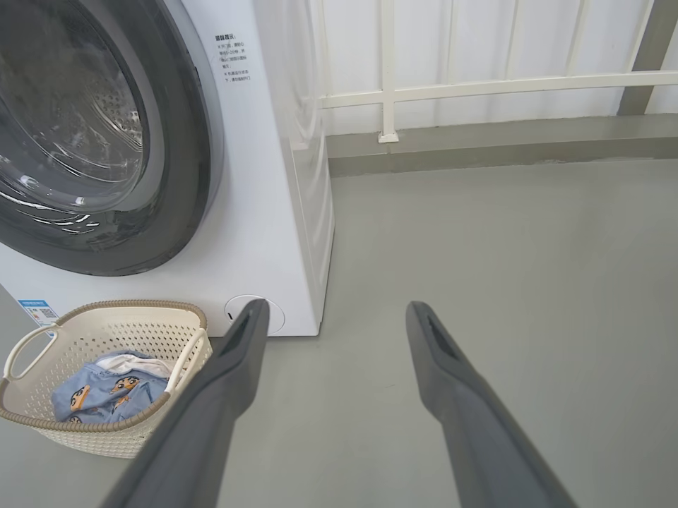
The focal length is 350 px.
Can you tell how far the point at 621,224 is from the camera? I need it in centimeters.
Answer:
I'd estimate 78.7 cm.
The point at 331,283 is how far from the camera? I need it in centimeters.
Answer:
It's 73.6 cm away.
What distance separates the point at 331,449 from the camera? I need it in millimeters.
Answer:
It's roughly 473 mm from the lens.
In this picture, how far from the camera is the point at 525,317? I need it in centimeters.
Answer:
61.6 cm.
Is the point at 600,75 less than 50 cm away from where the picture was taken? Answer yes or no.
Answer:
No.
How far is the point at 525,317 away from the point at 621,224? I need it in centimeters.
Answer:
I get 39.3 cm.
